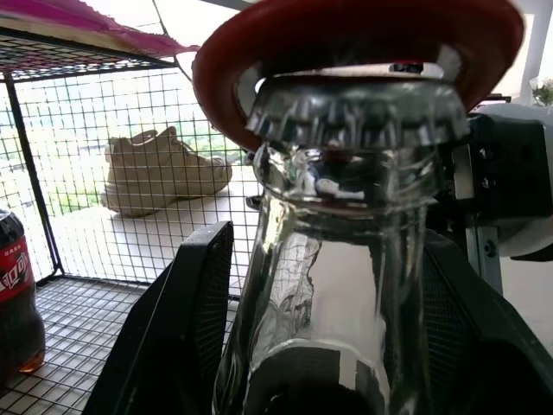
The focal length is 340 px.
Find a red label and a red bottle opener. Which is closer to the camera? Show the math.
Red label: pixel (15, 272), depth: about 20.1 cm
Red bottle opener: pixel (279, 36), depth: about 5.5 cm
Depths: 5.5 < 20.1
Closer to the camera: red bottle opener
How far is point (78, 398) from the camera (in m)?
0.21
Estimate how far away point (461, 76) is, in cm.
6.3
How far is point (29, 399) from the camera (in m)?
0.21
